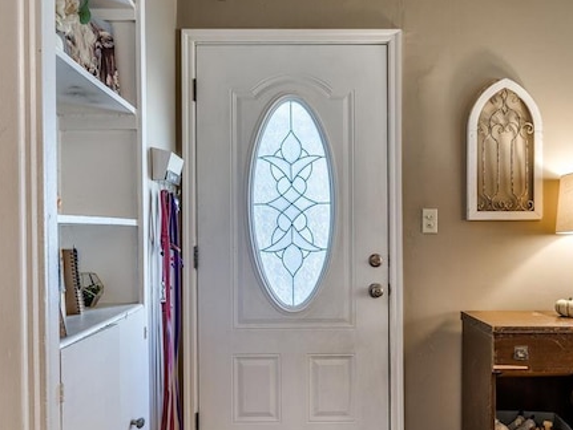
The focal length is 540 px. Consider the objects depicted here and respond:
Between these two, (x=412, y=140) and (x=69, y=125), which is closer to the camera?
(x=69, y=125)

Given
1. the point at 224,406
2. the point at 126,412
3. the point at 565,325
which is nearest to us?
the point at 126,412

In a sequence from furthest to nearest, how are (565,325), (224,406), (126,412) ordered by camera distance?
(224,406), (565,325), (126,412)

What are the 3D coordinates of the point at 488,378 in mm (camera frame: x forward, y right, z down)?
(2208, 828, 673)

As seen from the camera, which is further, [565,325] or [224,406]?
[224,406]

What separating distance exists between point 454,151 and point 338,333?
1.02 metres

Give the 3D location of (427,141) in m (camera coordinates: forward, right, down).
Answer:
(2.61, 0.67, -0.35)

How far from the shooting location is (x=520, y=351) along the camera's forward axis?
7.05 feet

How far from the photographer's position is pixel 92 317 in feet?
4.82

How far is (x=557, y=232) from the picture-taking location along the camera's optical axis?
2.46 metres

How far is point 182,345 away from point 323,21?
5.48ft

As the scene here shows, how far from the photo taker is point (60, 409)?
1087 mm

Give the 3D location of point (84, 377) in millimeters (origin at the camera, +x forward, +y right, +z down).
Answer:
(1243, -471, 380)

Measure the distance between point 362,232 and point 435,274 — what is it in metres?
0.40

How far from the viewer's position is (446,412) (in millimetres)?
2553

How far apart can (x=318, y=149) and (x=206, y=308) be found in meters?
0.93

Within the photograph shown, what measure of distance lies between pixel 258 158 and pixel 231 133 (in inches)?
6.8

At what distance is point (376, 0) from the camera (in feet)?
8.67

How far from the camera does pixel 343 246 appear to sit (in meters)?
2.59

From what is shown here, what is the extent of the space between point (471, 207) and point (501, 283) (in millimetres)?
395

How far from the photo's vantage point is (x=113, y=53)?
5.95 feet

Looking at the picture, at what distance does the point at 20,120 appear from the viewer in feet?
3.25

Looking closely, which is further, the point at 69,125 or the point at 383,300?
the point at 383,300
